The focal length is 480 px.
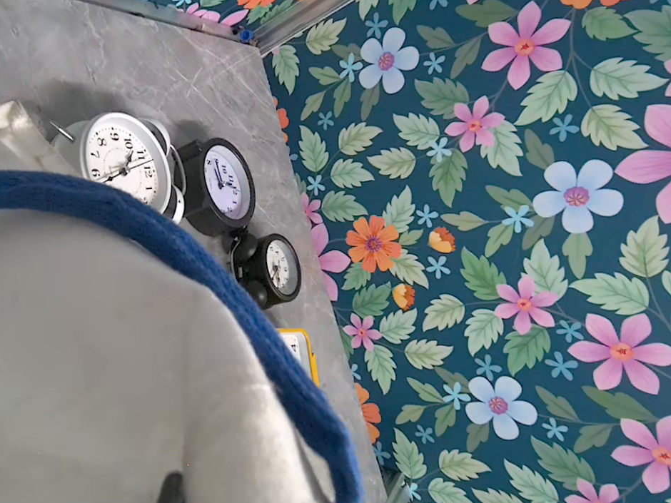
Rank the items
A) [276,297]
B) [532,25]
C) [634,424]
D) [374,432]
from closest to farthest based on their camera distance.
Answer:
[276,297] < [532,25] < [634,424] < [374,432]

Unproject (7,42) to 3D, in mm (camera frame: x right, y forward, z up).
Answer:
(-288, 356, 175)

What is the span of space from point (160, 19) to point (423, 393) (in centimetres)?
64.7

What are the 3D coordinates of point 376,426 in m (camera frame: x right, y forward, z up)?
(0.054, 0.856, -0.270)

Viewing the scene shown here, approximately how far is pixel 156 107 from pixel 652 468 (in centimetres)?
73.1

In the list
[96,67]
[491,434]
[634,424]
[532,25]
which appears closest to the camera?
[96,67]

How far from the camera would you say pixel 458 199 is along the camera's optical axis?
0.745 meters

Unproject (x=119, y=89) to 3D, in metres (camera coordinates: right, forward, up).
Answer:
(-0.233, 0.470, 0.165)

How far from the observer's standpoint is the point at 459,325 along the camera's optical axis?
778 mm

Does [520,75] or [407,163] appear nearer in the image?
[520,75]

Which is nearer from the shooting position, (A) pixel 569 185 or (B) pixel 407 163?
(A) pixel 569 185

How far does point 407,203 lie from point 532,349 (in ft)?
0.801

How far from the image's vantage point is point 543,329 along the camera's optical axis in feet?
2.423

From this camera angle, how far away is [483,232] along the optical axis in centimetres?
74.2

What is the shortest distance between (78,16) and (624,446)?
0.812m

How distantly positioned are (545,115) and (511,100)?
4.3cm

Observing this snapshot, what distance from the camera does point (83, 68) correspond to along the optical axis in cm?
42.9

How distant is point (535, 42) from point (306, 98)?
0.315 m

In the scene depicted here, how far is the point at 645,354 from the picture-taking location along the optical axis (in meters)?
0.704

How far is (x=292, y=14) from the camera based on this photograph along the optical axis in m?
0.753

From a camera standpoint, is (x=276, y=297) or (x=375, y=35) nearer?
(x=276, y=297)

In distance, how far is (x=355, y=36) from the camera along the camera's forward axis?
753mm

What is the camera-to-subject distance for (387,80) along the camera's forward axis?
0.748m
